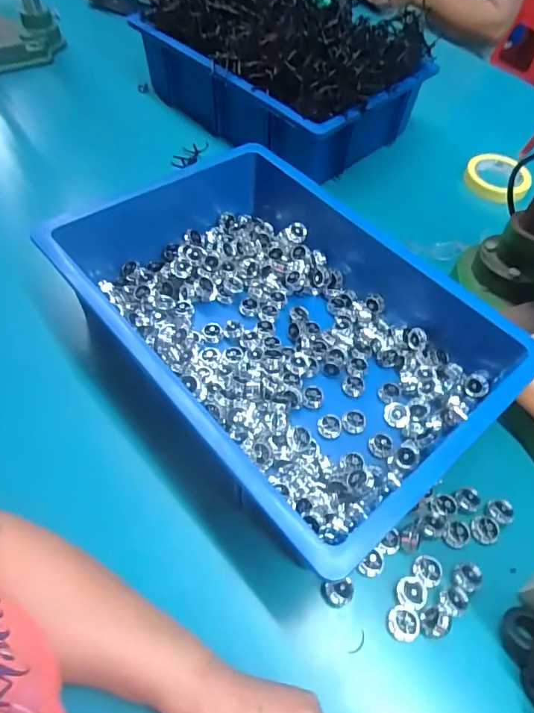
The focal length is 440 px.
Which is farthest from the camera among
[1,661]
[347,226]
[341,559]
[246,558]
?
[347,226]

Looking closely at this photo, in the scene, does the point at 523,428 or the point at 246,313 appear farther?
the point at 246,313

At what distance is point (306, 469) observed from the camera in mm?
421

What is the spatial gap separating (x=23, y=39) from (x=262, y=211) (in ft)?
3.101

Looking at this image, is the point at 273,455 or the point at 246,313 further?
the point at 246,313

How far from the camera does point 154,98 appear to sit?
1.032 m

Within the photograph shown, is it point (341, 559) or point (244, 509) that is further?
point (244, 509)

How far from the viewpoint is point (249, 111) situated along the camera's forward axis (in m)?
0.784

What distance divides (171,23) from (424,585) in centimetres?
111.3

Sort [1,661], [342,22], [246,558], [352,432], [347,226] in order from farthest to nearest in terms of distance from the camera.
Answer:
1. [342,22]
2. [347,226]
3. [352,432]
4. [246,558]
5. [1,661]

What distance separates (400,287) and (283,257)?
162 millimetres

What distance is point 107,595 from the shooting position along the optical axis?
0.331 metres

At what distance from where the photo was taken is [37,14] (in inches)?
46.44

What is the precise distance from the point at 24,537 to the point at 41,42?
1294 millimetres

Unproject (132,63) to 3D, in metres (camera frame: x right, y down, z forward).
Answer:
(-0.325, -0.707, 1.108)

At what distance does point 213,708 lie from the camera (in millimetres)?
282

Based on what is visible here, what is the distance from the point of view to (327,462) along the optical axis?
1.398 ft

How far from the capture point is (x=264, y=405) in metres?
0.459

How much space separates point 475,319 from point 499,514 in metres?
0.196

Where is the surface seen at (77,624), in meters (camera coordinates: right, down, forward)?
(-0.133, 0.189, 0.307)

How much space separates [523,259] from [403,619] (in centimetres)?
43.0

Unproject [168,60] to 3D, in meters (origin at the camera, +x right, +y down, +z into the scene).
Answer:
(-0.195, -0.588, 0.913)

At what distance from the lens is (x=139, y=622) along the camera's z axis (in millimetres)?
322
